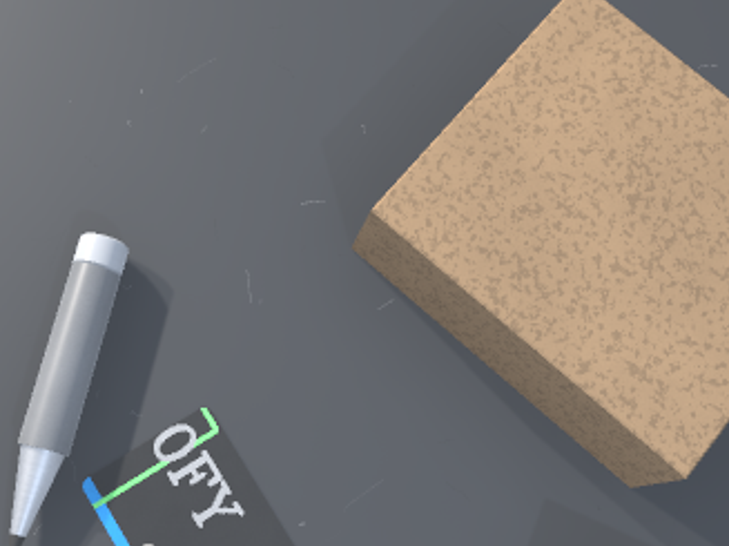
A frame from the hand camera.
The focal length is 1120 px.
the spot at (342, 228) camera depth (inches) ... 17.2
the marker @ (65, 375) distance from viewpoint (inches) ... 15.3
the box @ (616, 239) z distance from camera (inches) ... 15.7
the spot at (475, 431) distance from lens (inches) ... 16.7
